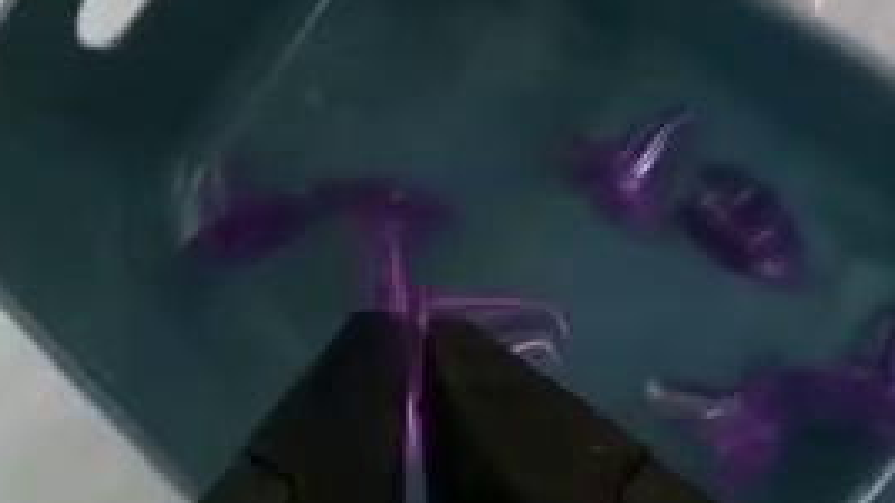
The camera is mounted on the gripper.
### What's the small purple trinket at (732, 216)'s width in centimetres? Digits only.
1.9

